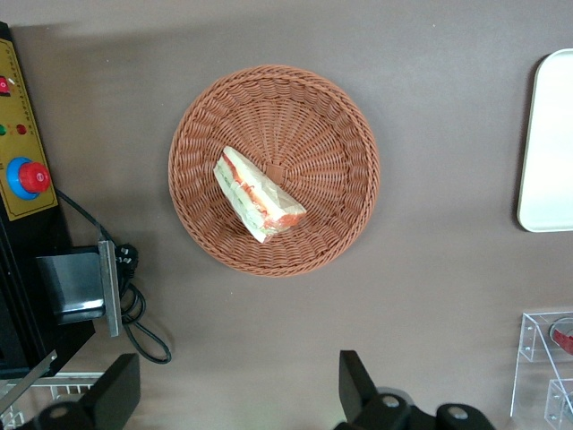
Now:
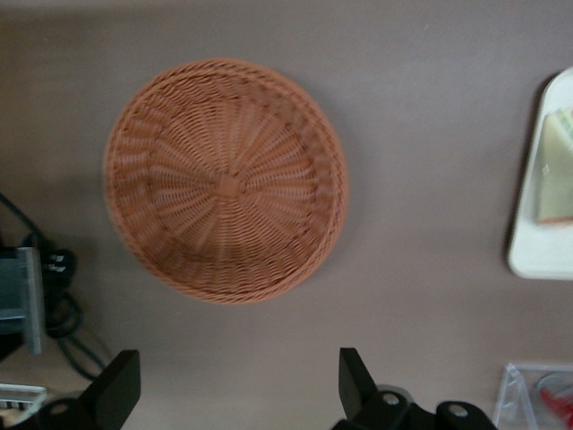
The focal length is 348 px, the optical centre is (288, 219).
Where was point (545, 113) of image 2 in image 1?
[539, 89]
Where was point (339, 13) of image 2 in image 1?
[360, 19]
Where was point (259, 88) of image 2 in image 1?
[298, 87]
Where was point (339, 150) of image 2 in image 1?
[371, 134]
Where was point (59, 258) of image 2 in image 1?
[125, 251]
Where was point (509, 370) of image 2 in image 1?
[525, 319]
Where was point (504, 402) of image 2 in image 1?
[522, 347]
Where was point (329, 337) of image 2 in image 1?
[367, 302]
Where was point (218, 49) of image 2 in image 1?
[259, 57]
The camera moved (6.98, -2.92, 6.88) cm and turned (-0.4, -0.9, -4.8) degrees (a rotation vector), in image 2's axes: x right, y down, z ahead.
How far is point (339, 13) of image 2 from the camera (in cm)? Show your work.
Same point in image 1: (360, 19)
Lens distortion: small
Corrected for the turn = (360, 19) rotated by (0.4, 0.9, 4.8) degrees = (383, 22)
Parallax in x = 383 - 339 = 44 px
Pixels from centre = 383 - 288 = 95 px
Depth = (focal length × move right - pixels from centre × move ahead) / parallax = (348 × 6.98 - 95 × 6.88) / 44 = (2429.04 - 653.6) / 44 = 1775.44 / 44 = 40.4 cm
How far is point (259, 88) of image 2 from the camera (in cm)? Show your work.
Same point in image 1: (298, 87)
Lens distortion: small
Corrected for the turn = (298, 87) rotated by (0.4, 0.9, 4.8) degrees = (315, 86)
Parallax in x = 315 - 259 = 56 px
Pixels from centre = 315 - 288 = 27 px
Depth = (focal length × move right - pixels from centre × move ahead) / parallax = (348 × 6.98 - 27 × 6.88) / 56 = (2429.04 - 185.76) / 56 = 2243.28 / 56 = 40.1 cm
